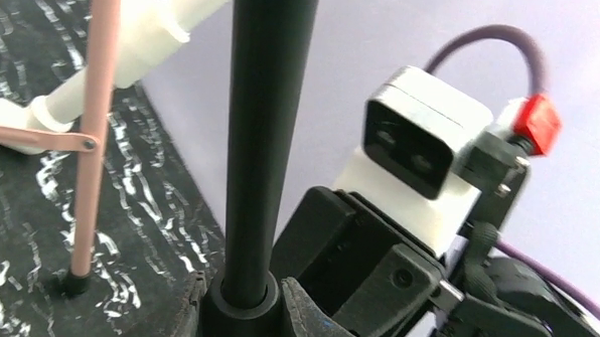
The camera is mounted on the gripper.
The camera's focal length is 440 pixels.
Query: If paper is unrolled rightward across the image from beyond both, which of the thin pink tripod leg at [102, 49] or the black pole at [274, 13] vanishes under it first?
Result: the thin pink tripod leg
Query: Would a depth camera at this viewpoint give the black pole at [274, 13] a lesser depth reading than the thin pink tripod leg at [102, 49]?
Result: yes
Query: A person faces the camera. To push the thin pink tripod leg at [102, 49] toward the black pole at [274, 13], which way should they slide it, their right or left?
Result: left
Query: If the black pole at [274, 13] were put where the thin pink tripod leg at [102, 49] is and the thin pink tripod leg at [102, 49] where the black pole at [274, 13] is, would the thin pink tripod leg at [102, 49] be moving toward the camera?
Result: yes
